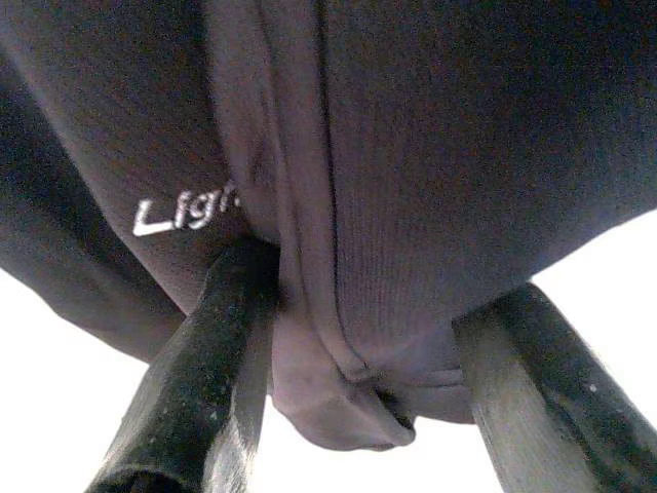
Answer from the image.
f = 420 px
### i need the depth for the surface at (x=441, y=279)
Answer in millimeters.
~72 mm

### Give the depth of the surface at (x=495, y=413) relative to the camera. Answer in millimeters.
~72 mm

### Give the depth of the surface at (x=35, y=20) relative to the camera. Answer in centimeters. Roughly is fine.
~6 cm

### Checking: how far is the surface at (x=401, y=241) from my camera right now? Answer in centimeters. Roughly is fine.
~7 cm

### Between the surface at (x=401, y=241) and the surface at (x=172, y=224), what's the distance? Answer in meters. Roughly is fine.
~0.05 m

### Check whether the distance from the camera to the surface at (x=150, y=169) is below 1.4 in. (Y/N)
N

